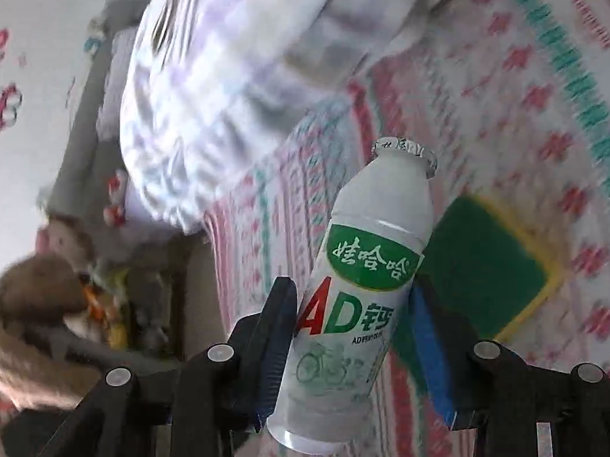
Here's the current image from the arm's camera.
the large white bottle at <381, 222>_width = 3 cm.
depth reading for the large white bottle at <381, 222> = 11 cm.
